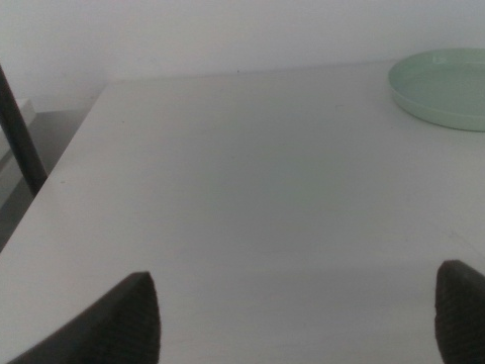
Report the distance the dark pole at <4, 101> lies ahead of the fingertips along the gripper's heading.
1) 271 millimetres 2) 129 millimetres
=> 1
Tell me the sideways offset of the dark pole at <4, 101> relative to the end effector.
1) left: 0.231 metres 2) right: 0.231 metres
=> 1
